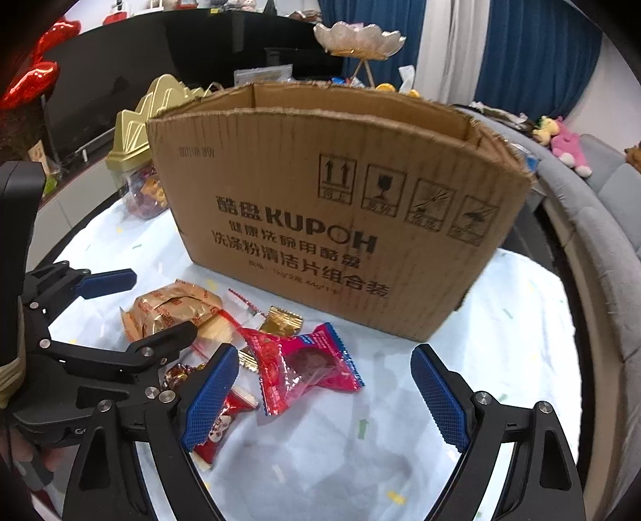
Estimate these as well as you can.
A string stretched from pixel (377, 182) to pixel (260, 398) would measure 15cm.
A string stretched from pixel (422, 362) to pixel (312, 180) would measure 10cm.
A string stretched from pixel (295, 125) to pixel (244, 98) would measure 18cm.
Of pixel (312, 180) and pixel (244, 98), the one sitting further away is pixel (244, 98).
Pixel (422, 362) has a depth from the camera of 10cm.
